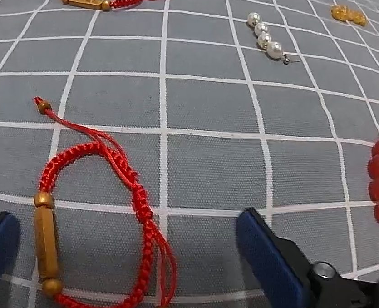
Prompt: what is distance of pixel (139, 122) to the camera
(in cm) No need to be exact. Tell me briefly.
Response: In this image, the depth of pixel (139, 122) is roughly 13 cm.

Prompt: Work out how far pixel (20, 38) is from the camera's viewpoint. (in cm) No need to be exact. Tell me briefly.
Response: In camera coordinates, pixel (20, 38) has a depth of 15 cm.

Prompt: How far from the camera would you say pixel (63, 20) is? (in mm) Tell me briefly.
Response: Pixel (63, 20) appears at a camera distance of 166 mm.

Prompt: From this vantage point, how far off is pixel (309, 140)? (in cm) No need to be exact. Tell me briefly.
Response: Pixel (309, 140) is at a depth of 14 cm.

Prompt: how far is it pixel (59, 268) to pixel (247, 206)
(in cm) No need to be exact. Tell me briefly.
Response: distance from pixel (59, 268) to pixel (247, 206) is roughly 8 cm

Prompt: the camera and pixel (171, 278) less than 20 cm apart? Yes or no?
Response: yes

